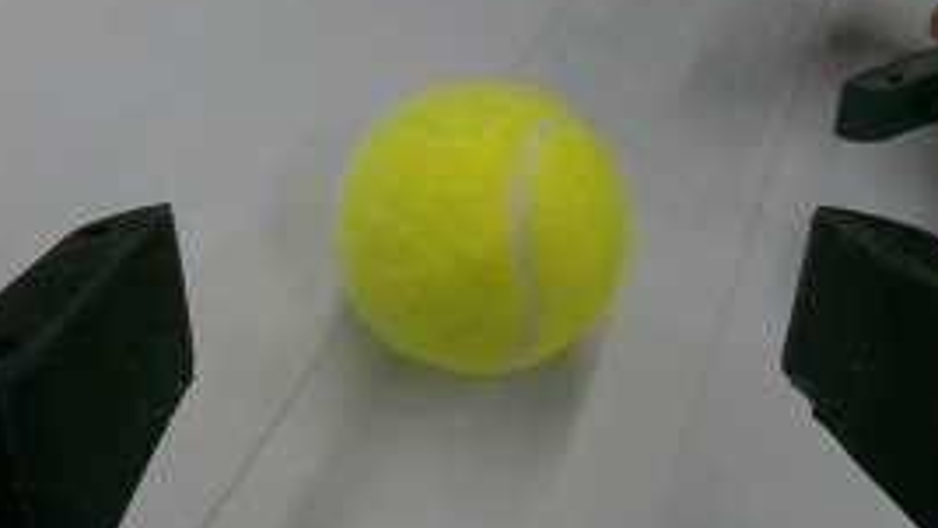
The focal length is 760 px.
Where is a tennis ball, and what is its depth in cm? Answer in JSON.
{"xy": [481, 208], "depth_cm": 14.5}
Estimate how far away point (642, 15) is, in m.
0.293
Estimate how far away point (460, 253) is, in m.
0.146
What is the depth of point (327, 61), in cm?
24.2
